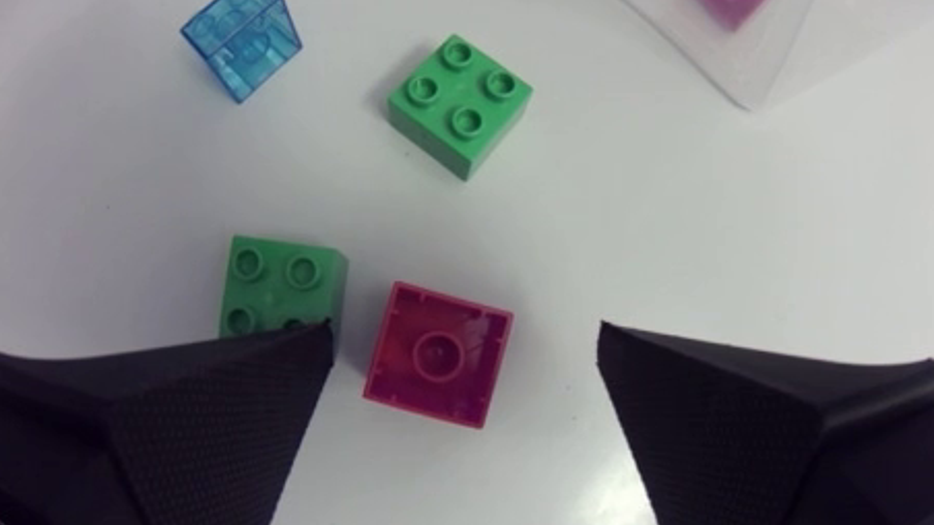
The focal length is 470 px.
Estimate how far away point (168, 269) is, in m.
0.133
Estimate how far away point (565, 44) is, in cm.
16.5
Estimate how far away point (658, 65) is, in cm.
16.8
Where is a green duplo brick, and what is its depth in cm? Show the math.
Pixel: (459, 102)
Edge pixels: (416, 69), (501, 137)
Size in the image = √((501 - 416)² + (137 - 69)²) = 109 px
True size ≈ 3.2 cm
Distance = focal length × true size / size in the image = 470 × 3.2 / 109 = 13.8 cm
